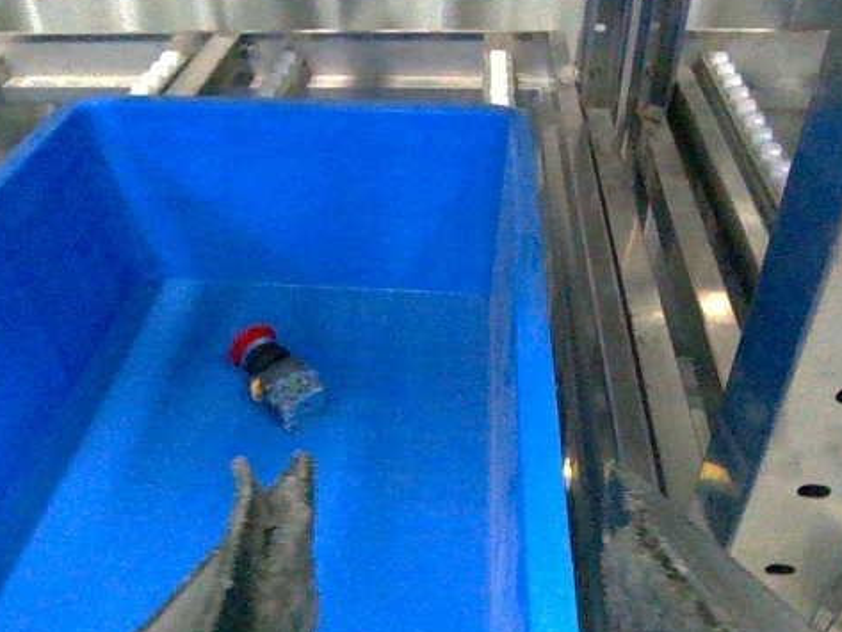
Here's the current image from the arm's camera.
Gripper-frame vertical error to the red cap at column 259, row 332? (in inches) 7.8 inches down
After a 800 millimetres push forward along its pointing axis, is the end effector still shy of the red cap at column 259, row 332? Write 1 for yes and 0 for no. 0
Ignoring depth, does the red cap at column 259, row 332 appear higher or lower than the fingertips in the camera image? higher
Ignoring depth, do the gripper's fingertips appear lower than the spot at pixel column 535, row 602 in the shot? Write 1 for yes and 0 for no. 0
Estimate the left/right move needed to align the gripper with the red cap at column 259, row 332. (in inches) 4.6 inches to the left
